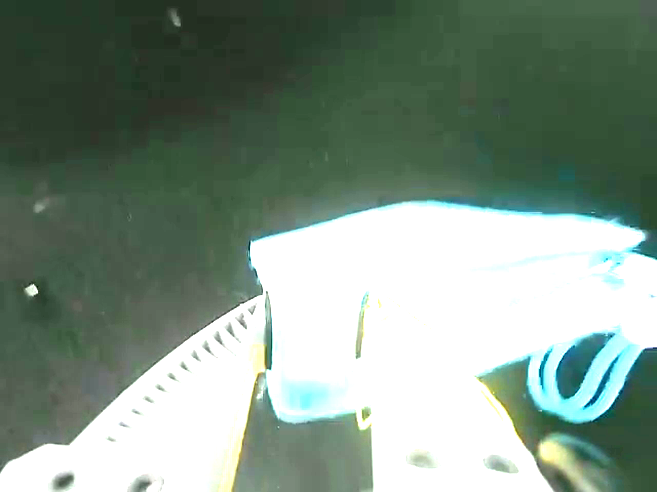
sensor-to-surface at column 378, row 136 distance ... 373 millimetres
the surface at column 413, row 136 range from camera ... 371 millimetres
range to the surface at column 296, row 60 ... 403 millimetres
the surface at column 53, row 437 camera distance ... 316 millimetres
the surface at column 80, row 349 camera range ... 336 millimetres
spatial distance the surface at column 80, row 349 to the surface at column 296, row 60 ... 288 millimetres
